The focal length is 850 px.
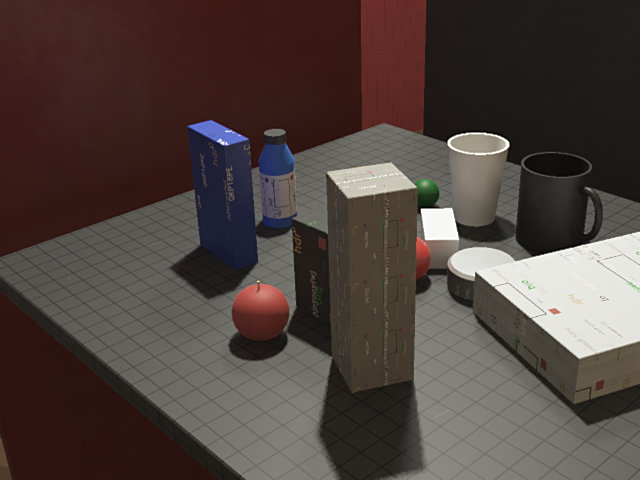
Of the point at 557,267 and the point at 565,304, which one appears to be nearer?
the point at 565,304

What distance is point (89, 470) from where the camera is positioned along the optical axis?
149.2 centimetres

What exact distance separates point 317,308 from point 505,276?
220mm

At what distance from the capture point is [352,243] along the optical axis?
0.796m

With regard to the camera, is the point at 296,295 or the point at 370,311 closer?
the point at 370,311

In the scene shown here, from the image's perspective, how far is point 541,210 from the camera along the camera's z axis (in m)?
1.102

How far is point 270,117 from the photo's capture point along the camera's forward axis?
1513 mm

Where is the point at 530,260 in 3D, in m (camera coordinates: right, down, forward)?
(0.247, 0.024, 0.997)

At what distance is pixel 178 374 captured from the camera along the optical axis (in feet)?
2.994

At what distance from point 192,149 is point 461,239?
0.385 meters

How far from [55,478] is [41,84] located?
674 mm

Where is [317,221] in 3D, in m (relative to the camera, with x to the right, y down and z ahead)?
(-0.003, -0.021, 0.966)

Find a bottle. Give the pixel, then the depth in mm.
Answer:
[277, 181], 1191 mm

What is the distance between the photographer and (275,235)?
1202 mm

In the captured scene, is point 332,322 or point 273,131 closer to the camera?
point 332,322

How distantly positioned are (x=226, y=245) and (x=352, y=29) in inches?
25.14

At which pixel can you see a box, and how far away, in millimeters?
[224,193], 1074 millimeters

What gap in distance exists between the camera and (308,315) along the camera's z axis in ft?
3.314

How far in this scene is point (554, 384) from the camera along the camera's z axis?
870 mm
